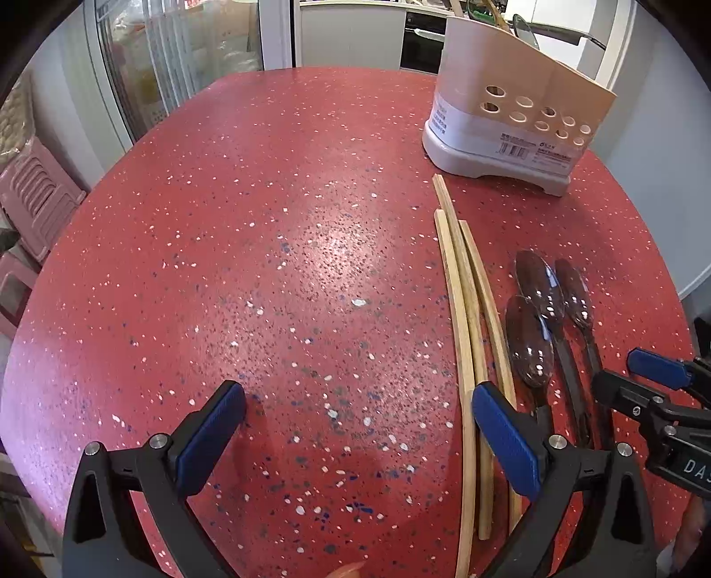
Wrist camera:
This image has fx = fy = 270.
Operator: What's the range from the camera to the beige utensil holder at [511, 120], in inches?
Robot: 6
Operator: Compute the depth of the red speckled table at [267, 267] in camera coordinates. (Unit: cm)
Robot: 15
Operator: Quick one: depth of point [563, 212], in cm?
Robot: 19
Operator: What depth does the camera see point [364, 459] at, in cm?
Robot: 10
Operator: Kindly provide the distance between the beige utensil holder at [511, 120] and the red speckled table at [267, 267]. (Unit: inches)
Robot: 8
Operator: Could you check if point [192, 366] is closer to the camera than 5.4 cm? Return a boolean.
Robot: false
